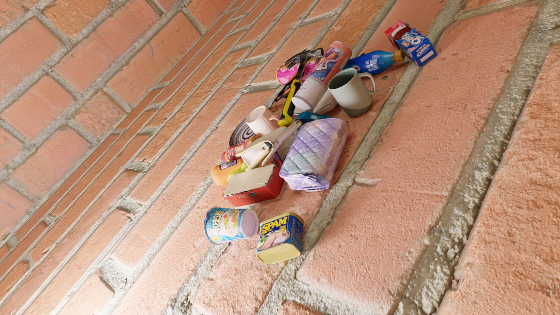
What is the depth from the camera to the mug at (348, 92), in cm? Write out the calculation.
Opposite edges: (352, 68), (352, 116)
True size across the view ≈ 12.8 cm
Size in pixels = 116 - 68 = 48 px
Focal length ≈ 400 px
Depth = focal length · true size / size in pixels = 400 · 12.8 / 48 = 106.7 cm
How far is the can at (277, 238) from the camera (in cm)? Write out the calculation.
Opposite edges: (280, 214), (280, 262)
True size across the view ≈ 10.3 cm
Size in pixels = 262 - 214 = 48 px
Depth = focal length · true size / size in pixels = 400 · 10.3 / 48 = 85.8 cm
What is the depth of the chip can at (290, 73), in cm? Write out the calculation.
Opposite edges: (275, 73), (317, 62)
True size across the view ≈ 15.1 cm
Size in pixels = √((317 - 275)² + (73 - 62)²) = 43 px
Depth = focal length · true size / size in pixels = 400 · 15.1 / 43 = 140.5 cm
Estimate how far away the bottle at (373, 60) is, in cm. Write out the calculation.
Opposite edges: (342, 69), (405, 55)
True size across the view ≈ 18.7 cm
Size in pixels = √((405 - 342)² + (69 - 55)²) = 65 px
Depth = focal length · true size / size in pixels = 400 · 18.7 / 65 = 115.1 cm
